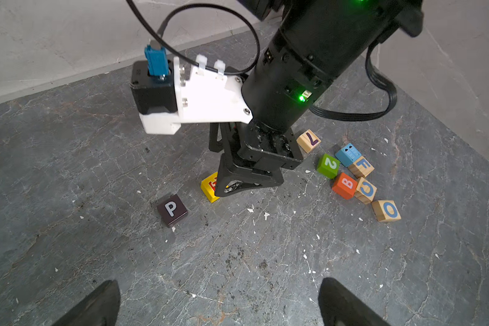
The bare wooden block at <307, 140> — how far ahead of the fingertips along the approach axis? Answer in centimeters. Reply in plain English.

The bare wooden block at <307, 140> lies ahead of the gripper tips, along the gripper axis, by 28.6cm.

Which way is the green block at <328, 167>, left or right of the gripper jaws? Reply in plain English.

The lateral correction needed for the green block at <328, 167> is to the right.

Which way to the bare wooden block at <307, 140> from the tool tip, left or right? Reply in plain English.

Measured against the claw, the bare wooden block at <307, 140> lies right.

